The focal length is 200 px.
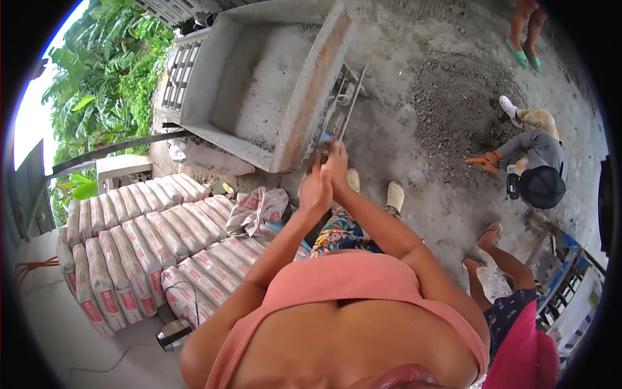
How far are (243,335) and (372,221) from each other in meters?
0.308

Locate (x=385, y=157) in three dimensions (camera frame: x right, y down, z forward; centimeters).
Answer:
(47.7, -30.2, 116.6)

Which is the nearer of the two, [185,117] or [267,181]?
[185,117]

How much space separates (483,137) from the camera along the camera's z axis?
0.749 meters

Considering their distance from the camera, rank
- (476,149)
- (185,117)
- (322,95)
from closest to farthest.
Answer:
1. (322,95)
2. (185,117)
3. (476,149)

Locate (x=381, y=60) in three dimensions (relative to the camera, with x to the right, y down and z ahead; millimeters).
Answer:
(462, -936, 964)

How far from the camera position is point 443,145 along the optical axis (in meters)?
0.962

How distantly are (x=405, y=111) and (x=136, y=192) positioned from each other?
213.5cm

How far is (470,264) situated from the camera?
95.6cm

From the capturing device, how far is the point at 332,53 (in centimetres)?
36.6

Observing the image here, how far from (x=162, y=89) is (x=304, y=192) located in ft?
3.814

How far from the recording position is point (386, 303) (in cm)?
21.6

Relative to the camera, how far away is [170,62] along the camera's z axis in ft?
2.412

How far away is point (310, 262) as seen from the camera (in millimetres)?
319

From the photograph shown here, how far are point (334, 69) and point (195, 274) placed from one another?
3.623 ft

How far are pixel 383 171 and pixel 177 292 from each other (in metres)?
1.369

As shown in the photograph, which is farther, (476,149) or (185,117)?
(476,149)

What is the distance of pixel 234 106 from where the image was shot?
58.5 centimetres

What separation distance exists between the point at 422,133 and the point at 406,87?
312 millimetres

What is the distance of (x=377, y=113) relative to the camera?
1.128 m

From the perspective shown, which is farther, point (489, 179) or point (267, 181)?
point (267, 181)

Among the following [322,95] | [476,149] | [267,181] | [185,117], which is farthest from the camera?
[267,181]

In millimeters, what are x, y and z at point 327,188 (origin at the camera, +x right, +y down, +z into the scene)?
(34, -34, 387)
